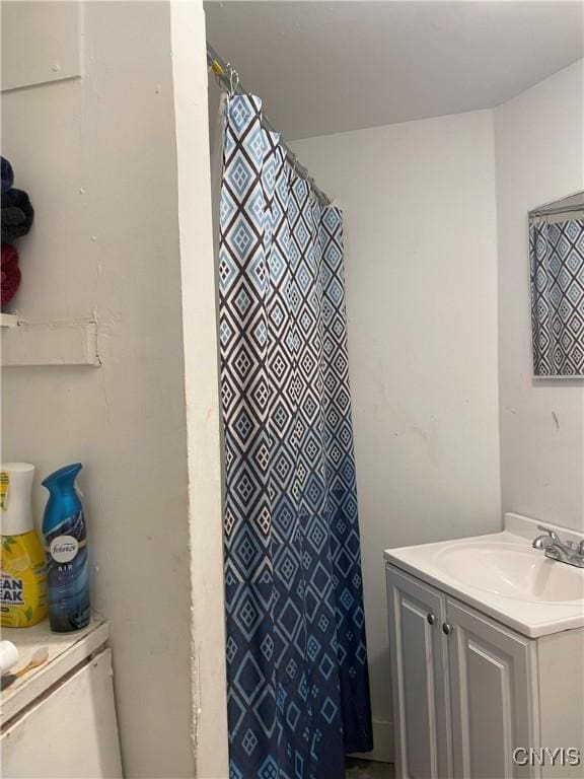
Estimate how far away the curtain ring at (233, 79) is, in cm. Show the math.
Opposite edges: (229, 64), (233, 95)
Physical size ≈ 6.8 cm
Size in pixels = √((233 - 229)² + (95 - 64)²) = 31 px
Focal length ≈ 550 px
Depth = focal length × physical size / size in pixels = 550 × 6.8 / 31 = 120.6 cm
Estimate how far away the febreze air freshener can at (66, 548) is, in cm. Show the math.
Opposite edges: (60, 467), (72, 632)
Physical size ≈ 22.5 cm
Size in pixels = √((72 - 60)² + (632 - 467)²) = 165 px
Depth = focal length × physical size / size in pixels = 550 × 22.5 / 165 = 75.0 cm
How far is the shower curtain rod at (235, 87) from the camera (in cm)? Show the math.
Opposite edges: (206, 50), (323, 205)
Physical size ≈ 41.4 cm
Size in pixels = √((323 - 206)² + (205 - 50)²) = 194 px
Depth = focal length × physical size / size in pixels = 550 × 41.4 / 194 = 117.4 cm
